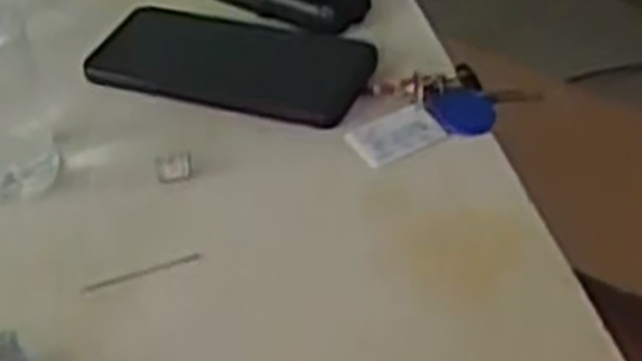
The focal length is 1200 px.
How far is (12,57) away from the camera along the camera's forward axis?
0.62 metres

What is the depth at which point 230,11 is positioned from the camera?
769mm

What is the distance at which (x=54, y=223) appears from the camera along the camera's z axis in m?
0.62

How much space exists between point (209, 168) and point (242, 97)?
0.08m

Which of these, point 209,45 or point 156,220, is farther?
point 209,45

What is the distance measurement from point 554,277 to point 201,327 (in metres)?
0.17

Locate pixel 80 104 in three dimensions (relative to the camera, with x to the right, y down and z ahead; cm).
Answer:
(-13.8, -4.3, 68.4)

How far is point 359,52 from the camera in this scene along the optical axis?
72.4 cm

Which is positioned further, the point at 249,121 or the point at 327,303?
the point at 249,121

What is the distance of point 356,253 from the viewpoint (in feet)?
1.91

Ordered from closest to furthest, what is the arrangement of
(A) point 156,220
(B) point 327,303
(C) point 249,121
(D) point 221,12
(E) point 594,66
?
(B) point 327,303
(A) point 156,220
(C) point 249,121
(D) point 221,12
(E) point 594,66

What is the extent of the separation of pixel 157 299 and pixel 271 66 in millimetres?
214

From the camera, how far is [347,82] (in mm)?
731

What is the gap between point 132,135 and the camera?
26.49 inches

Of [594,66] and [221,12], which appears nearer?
[221,12]

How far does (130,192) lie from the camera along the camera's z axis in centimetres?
63.4

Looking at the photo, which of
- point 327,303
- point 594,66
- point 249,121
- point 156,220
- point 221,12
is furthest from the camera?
point 594,66

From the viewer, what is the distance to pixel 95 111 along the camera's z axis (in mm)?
691

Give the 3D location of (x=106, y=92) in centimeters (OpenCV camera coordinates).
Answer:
(-12.7, -5.2, 70.6)

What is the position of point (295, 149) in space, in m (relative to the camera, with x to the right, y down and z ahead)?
(-0.014, -0.017, 0.650)

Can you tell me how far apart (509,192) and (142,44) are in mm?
254

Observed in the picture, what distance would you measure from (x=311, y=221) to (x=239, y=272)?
44 millimetres

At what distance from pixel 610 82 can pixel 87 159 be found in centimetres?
159.8
